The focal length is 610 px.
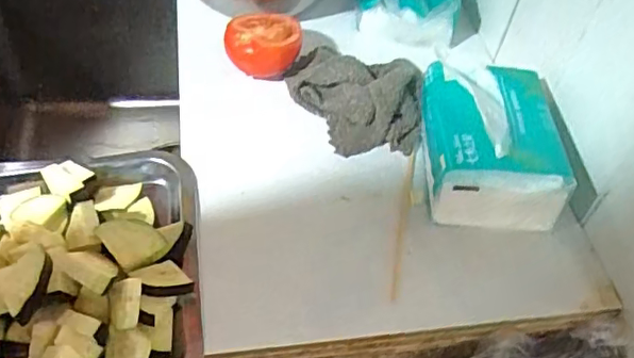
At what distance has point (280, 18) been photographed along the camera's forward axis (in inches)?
21.13

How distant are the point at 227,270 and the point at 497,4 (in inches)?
14.14

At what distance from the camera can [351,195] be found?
1.524ft

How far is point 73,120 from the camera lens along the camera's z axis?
860 mm

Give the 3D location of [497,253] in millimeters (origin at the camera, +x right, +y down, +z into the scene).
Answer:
(136, 56, 459)

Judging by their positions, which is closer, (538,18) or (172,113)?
(538,18)

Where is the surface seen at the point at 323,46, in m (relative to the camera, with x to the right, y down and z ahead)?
(0.006, -0.123, 0.564)

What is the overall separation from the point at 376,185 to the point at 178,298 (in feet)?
0.564

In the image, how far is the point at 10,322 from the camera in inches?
14.89

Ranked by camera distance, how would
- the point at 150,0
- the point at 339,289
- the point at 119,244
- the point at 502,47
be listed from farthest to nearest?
the point at 150,0
the point at 502,47
the point at 339,289
the point at 119,244

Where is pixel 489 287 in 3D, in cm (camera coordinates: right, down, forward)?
(12.9, 8.1, 45.4)

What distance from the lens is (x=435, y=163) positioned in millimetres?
441

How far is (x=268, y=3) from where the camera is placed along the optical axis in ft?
1.828

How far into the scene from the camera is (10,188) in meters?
0.451

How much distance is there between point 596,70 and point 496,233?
13.9cm

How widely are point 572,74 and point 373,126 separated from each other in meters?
0.159

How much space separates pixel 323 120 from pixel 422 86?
0.282 ft

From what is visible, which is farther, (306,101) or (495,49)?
(495,49)

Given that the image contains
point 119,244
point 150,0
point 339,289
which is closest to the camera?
point 119,244

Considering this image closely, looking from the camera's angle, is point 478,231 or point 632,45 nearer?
point 632,45

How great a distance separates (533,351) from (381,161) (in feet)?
0.587

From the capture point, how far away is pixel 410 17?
57.9 cm

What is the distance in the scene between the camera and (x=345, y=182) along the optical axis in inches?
18.44
